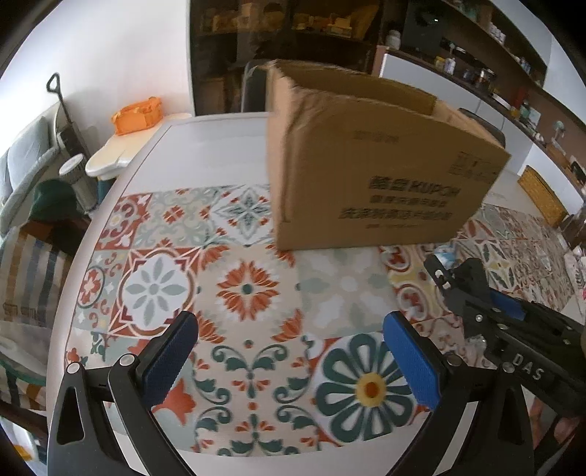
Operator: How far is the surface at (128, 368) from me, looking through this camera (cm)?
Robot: ~5.6 centimeters
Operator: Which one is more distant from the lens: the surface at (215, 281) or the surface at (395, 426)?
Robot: The surface at (215, 281)
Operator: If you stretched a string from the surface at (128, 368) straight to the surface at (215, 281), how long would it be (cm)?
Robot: ~13.8 centimeters
